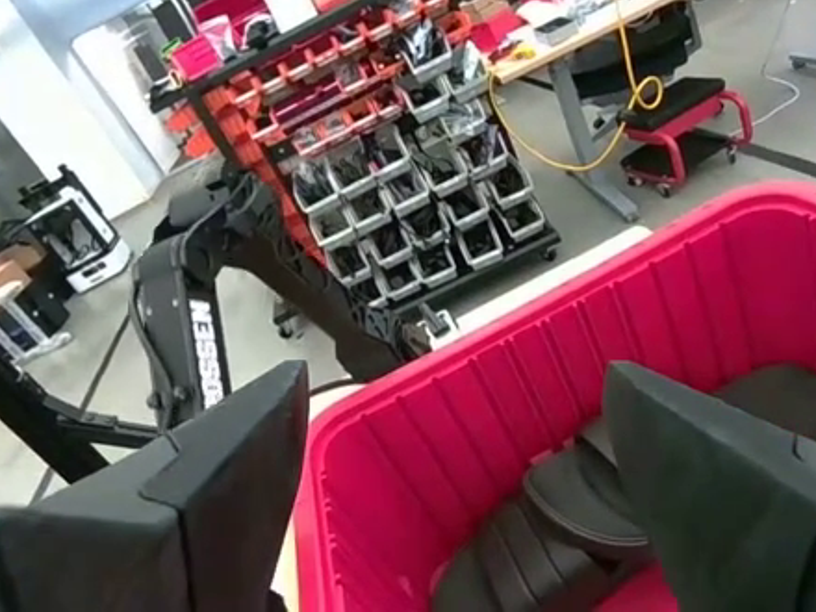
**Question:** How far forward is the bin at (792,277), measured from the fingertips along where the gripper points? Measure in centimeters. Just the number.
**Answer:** 32.8

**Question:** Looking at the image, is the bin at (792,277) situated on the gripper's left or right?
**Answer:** right

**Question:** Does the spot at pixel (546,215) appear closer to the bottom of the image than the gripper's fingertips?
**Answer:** no

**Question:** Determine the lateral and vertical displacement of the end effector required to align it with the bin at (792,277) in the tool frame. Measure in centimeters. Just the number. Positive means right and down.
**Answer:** [28.8, 10.0]

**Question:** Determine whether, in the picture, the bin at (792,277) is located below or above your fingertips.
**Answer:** above

